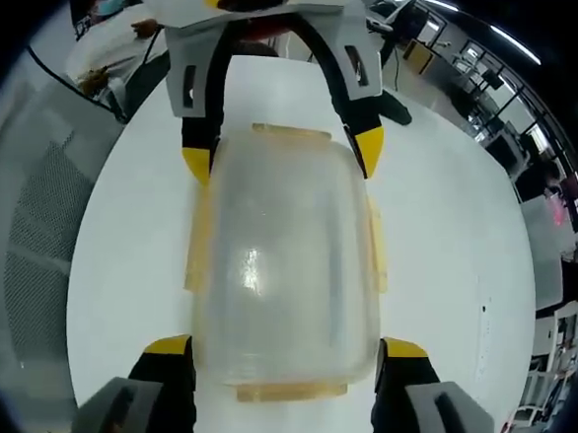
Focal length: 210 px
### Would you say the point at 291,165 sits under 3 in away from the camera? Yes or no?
No.

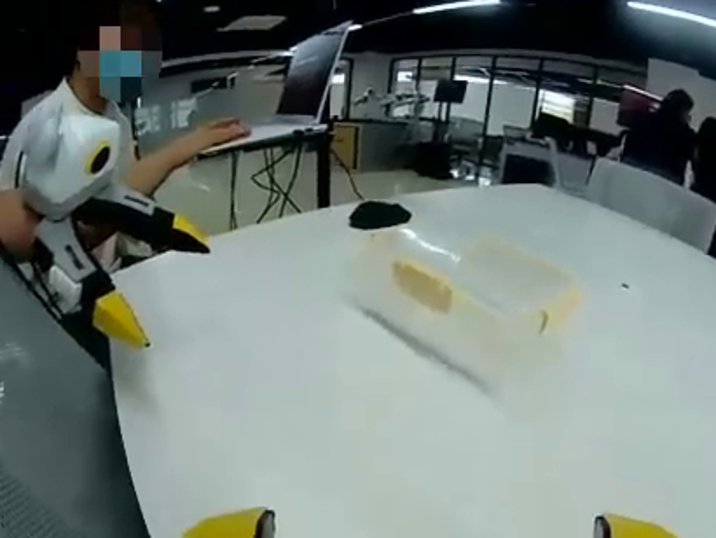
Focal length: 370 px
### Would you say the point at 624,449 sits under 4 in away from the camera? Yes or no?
No.

